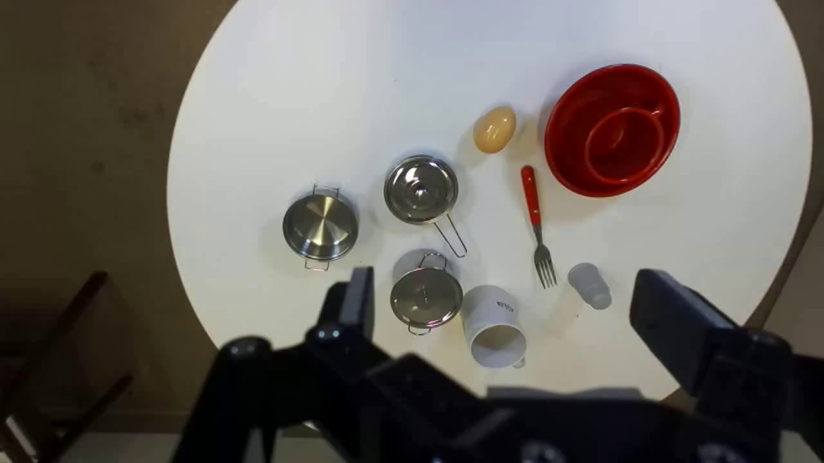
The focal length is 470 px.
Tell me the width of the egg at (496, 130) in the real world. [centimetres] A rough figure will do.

6 centimetres or so.

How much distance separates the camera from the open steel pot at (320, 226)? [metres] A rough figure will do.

Maybe 0.66 metres.

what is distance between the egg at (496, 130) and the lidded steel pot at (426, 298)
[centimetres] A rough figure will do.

I get 25 centimetres.

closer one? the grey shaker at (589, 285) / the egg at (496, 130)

The egg, I think.

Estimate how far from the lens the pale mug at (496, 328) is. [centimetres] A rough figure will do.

Looks like 72 centimetres.

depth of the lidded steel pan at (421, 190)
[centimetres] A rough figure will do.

Maybe 62 centimetres.

